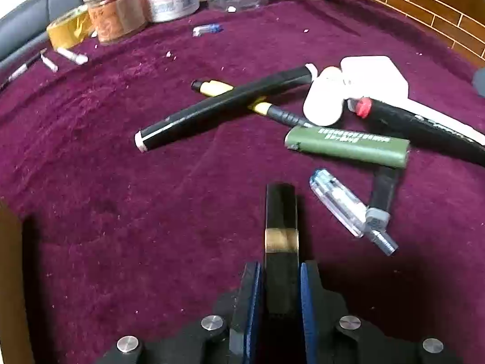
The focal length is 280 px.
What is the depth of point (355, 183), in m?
0.17
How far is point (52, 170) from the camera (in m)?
0.18
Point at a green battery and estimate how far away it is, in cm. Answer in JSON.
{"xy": [384, 150], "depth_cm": 15.2}
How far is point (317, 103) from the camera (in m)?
0.19
